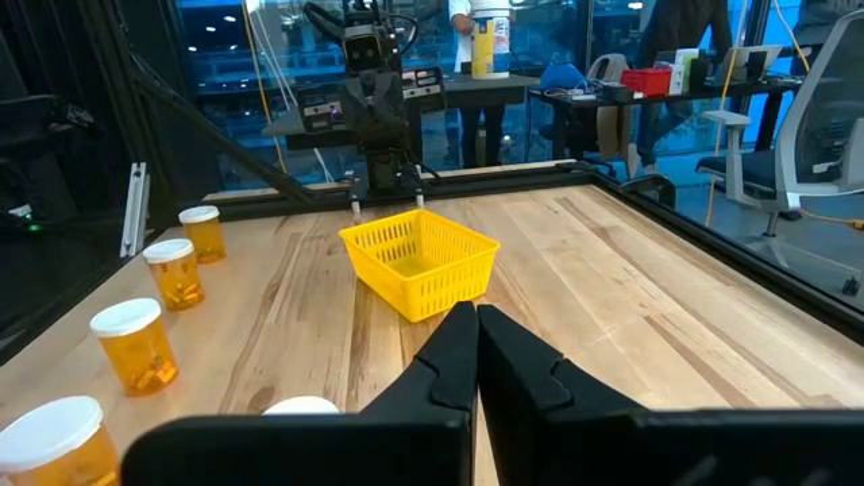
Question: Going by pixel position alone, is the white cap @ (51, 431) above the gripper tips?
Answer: No.

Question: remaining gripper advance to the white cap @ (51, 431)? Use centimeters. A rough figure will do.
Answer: Around 8 cm.

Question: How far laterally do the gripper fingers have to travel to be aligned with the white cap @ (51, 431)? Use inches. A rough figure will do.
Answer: 9 in left.

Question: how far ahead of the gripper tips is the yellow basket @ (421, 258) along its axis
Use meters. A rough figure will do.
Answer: Around 0.40 m.

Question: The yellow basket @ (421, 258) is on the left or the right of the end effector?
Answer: Left.

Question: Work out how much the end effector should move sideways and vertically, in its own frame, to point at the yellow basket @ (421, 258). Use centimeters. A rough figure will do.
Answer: 4 cm left, then 15 cm down.

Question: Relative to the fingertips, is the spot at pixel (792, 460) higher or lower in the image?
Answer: Lower.

